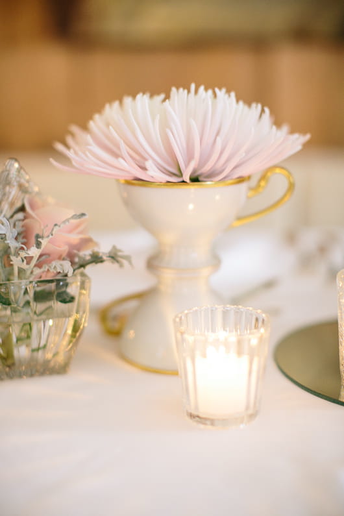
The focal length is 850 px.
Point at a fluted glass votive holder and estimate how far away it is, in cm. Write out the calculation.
Pixel: (222, 363)
Edge pixels: (222, 306), (222, 427)
Size in pixels = 427 − 306 = 121 px
True size ≈ 6.5 cm
Distance from the camera = focal length × true size ÷ size in pixels = 850 × 6.5 ÷ 121 = 45.7 cm
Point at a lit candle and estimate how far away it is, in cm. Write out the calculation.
Pixel: (222, 381)
Edge pixels: (213, 416), (230, 351)
Size in pixels = √((230 − 213)² + (416 − 351)²) = 67 px
True size ≈ 3.6 cm
Distance from the camera = focal length × true size ÷ size in pixels = 850 × 3.6 ÷ 67 = 45.7 cm
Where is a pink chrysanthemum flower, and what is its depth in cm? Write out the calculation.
Pixel: (180, 139)
Edge pixels: (56, 145), (309, 135)
Size in pixels = √((309 − 56)² + (145 − 135)²) = 253 px
True size ≈ 14.9 cm
Distance from the camera = focal length × true size ÷ size in pixels = 850 × 14.9 ÷ 253 = 50.1 cm
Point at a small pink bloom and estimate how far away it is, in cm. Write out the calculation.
Pixel: (63, 235)
Edge pixels: (24, 206), (84, 250)
Size in pixels = √((84 − 24)² + (250 − 206)²) = 74 px
True size ≈ 4.4 cm
Distance from the camera = focal length × true size ÷ size in pixels = 850 × 4.4 ÷ 74 = 50.5 cm
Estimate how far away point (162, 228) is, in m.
0.53
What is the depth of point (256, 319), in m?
0.49
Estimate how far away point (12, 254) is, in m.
0.49
